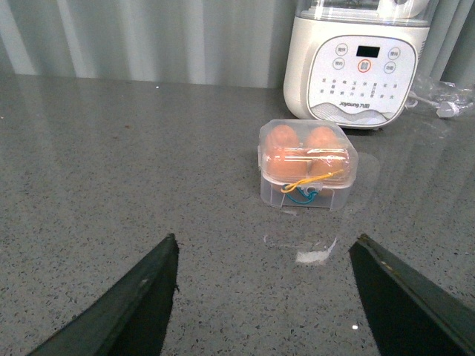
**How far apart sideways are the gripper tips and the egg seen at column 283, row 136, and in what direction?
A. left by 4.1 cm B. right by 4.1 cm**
B

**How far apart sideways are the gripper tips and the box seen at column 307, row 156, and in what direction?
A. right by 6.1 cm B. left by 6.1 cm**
A

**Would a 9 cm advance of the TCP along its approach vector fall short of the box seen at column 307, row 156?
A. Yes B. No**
A

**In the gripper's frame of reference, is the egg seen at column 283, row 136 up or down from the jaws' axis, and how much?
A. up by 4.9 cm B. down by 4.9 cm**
B

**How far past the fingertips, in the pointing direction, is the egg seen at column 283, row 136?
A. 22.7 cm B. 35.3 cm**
A

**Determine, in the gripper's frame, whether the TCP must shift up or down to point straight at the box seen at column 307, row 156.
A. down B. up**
A

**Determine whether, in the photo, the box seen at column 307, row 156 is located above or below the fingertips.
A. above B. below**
A

